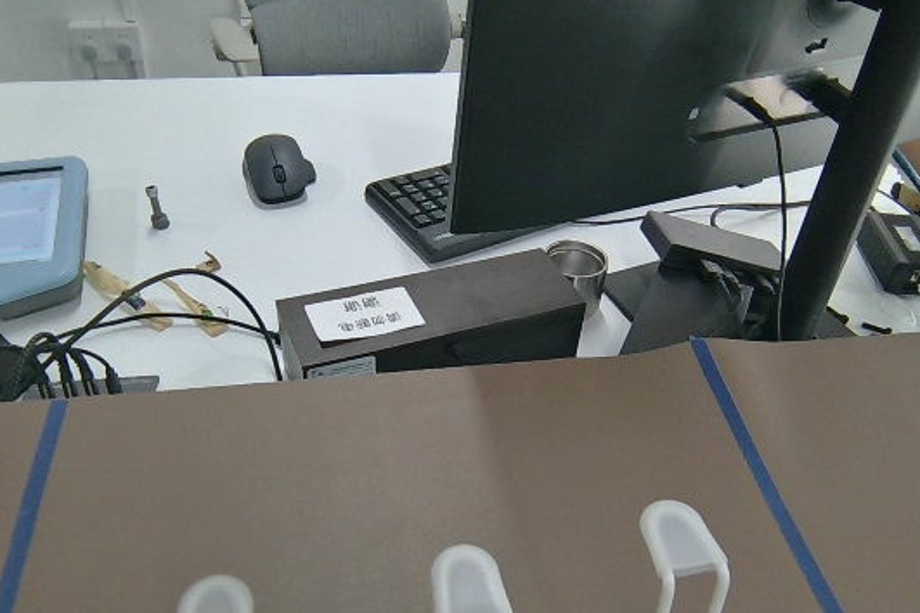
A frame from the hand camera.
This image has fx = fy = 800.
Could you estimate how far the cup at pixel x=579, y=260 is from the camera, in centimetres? ~71.0 centimetres.
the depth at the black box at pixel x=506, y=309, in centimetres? ~61.5 centimetres.
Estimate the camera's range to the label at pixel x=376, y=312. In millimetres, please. ~603 millimetres.
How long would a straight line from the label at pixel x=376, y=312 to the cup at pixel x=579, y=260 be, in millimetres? ~207 millimetres.
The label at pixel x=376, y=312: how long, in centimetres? ~8.0 centimetres.
